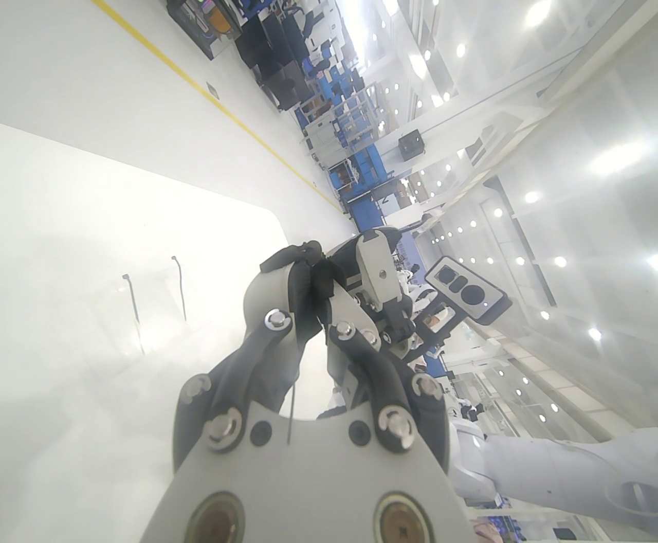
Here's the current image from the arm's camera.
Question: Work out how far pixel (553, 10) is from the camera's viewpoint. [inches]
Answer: 120.7 in

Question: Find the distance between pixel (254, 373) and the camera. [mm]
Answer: 75 mm

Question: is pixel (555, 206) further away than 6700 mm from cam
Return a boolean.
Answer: False

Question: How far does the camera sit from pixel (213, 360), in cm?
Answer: 35.8 cm

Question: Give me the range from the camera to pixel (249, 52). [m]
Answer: 3.375 m

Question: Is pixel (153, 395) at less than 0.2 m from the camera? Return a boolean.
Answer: False

